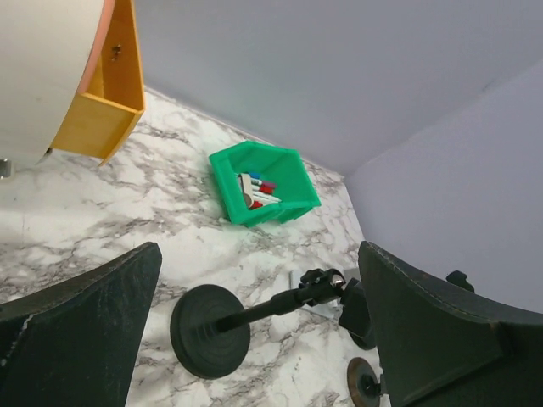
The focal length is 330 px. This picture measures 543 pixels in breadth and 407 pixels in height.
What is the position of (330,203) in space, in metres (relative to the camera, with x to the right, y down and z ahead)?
(0.139, -0.011, 0.825)

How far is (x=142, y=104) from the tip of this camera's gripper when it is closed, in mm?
177

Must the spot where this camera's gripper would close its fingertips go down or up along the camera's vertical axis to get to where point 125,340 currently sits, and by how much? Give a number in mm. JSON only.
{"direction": "down", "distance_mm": 27}

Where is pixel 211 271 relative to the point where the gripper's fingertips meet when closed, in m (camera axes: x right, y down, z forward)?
(-0.080, 0.070, 0.312)

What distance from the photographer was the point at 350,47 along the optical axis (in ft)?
1.857

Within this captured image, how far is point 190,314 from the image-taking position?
0.391 metres

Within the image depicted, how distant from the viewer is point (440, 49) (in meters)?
0.614

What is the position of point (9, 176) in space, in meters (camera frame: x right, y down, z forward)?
(-0.265, -0.031, 0.329)

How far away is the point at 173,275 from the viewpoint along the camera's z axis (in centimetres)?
41.4

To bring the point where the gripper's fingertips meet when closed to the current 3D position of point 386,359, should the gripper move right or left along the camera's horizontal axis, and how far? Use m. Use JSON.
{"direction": "right", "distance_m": 0.045}

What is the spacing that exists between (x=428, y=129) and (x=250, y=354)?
2.311 ft

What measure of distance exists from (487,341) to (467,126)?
0.862 metres

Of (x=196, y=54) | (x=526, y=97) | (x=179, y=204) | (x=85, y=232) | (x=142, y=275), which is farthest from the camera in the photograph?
(x=526, y=97)

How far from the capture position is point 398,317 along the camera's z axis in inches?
4.04

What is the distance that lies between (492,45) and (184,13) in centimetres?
57.7

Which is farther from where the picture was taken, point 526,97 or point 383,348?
point 526,97

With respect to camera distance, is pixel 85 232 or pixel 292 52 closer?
pixel 85 232

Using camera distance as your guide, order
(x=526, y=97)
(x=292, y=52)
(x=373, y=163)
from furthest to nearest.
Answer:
1. (x=373, y=163)
2. (x=526, y=97)
3. (x=292, y=52)

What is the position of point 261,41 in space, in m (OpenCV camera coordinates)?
(-0.020, -0.260, 0.517)

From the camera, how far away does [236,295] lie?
1.554 ft

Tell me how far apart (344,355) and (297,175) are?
33.6 centimetres

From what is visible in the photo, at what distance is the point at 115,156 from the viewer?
1.420 ft

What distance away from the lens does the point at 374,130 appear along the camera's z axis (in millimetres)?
807

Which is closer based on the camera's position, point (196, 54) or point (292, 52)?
point (196, 54)

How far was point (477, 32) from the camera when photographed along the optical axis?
1.962 ft

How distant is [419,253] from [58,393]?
835 millimetres

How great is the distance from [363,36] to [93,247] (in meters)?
0.514
